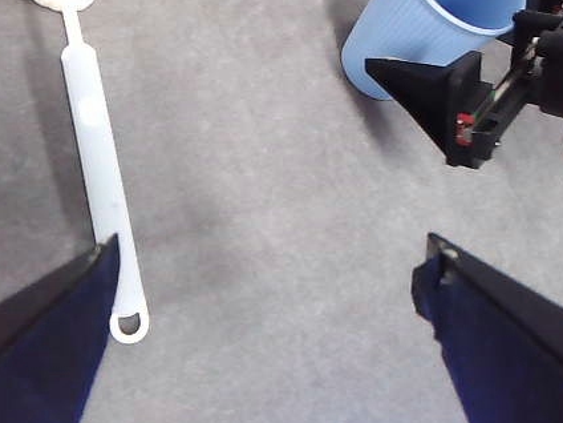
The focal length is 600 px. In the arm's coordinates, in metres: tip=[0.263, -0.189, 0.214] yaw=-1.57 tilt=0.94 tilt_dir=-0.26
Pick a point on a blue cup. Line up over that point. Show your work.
Blue cup: at (420, 15)
Going straight down, the gripper lands at: (135, 390)
Gap right in the image ≈ 0.127 m
Gap up in the image ≈ 0.194 m
Image right, in the arm's axes = (cos(yaw), sin(yaw)) = (cos(-1.57), sin(-1.57)) = (0.001, -1.000)
Image up, in the arm's axes = (-sin(yaw), cos(yaw)) = (1.000, 0.001)
Move = gap right × image right + gap up × image up = 0.127 × (0.001, -1.000) + 0.194 × (1.000, 0.001) = (0.194, -0.127) m
Goal = tip + move = (0.263, -0.189) + (0.194, -0.127) = (0.457, -0.316) m
Distance to move = √(0.194² + (-0.127)²) = 0.232 m
Lined up before the move (within 0.02 m)? 0.232 ≥ 0.02, so no
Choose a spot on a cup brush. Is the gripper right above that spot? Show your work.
Cup brush: at (97, 158)
Going straight down, the gripper lands at: (135, 390)
Gap right in the image ≈ -0.037 m
Gap up in the image ≈ 0.112 m
Image right, in the arm's axes = (cos(yaw), sin(yaw)) = (cos(-1.57), sin(-1.57)) = (0.001, -1.000)
Image up, in the arm's axes = (-sin(yaw), cos(yaw)) = (1.000, 0.001)
Move = gap right × image right + gap up × image up = -0.037 × (0.001, -1.000) + 0.112 × (1.000, 0.001) = (0.112, 0.037) m
Goal = tip + move = (0.263, -0.189) + (0.112, 0.037) = (0.375, -0.152) m
Distance to move = √(0.112² + 0.037²) = 0.118 m
Lined up (within 0.02 m)? 0.118 ≥ 0.02, so no
